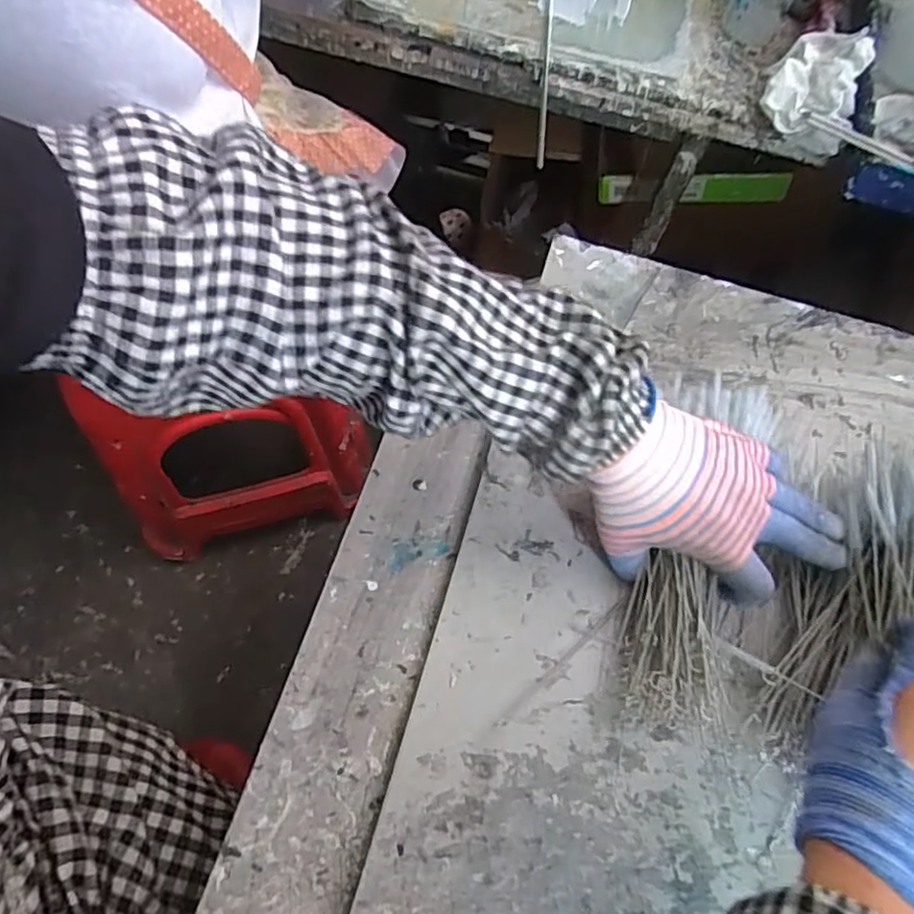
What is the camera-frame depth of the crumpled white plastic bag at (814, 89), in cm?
65.5
